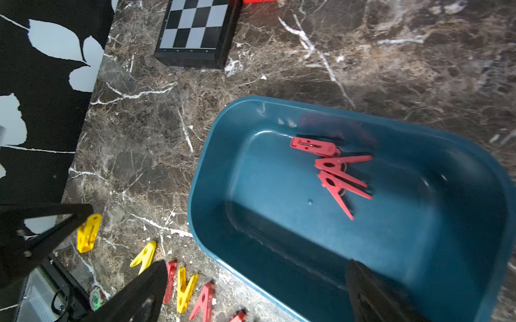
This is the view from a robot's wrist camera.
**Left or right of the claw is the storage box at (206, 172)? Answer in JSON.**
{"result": "left"}

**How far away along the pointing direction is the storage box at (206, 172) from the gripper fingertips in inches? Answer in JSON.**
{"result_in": 4.9}

